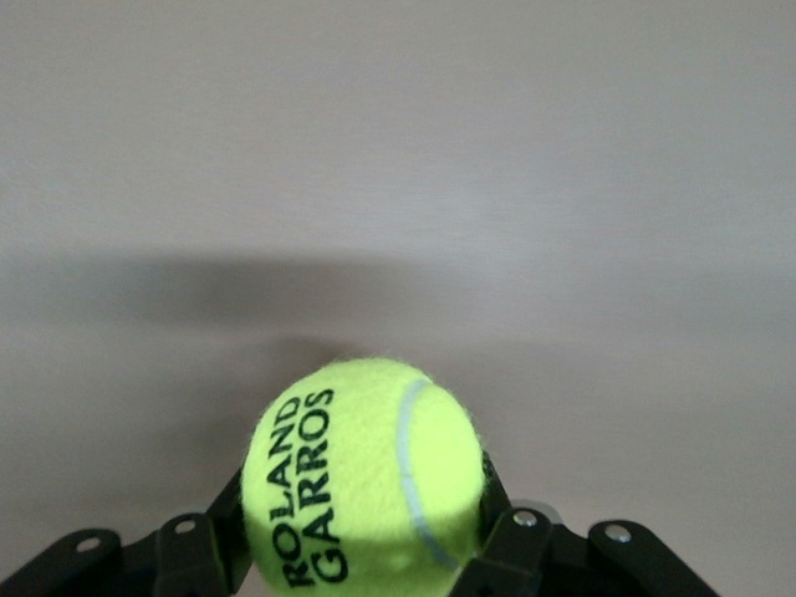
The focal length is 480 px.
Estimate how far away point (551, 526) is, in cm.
11.1
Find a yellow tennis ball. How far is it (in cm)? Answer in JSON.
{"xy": [363, 479], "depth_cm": 10.8}
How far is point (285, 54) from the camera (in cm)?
20.4
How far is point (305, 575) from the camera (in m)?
0.11
